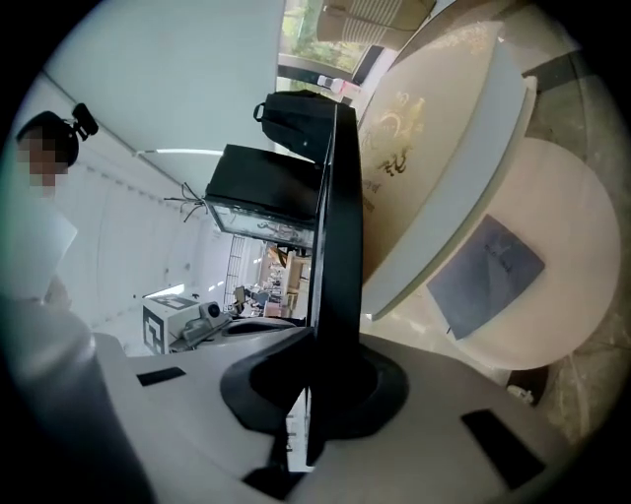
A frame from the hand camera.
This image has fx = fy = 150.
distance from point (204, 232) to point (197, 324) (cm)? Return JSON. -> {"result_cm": 531.4}
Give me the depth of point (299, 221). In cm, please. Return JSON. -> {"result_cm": 89.6}
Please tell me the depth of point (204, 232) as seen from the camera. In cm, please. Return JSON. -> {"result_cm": 409.1}
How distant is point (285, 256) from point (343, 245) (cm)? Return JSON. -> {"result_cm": 292.0}
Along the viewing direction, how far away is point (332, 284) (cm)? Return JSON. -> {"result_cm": 7.8}
